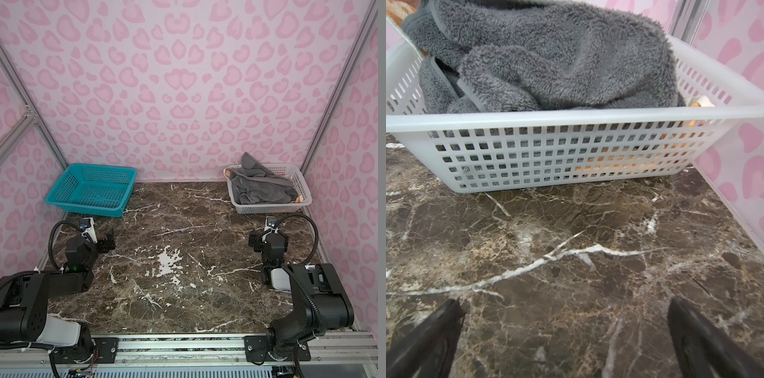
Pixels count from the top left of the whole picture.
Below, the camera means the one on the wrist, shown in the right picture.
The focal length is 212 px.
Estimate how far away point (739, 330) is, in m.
0.165
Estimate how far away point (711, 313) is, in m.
0.172
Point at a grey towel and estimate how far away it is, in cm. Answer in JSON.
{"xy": [557, 59], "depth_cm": 16.8}
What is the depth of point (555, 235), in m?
0.208
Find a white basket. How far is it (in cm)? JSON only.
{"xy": [557, 117], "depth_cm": 14.7}
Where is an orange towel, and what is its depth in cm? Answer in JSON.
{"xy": [623, 160], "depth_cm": 22.0}
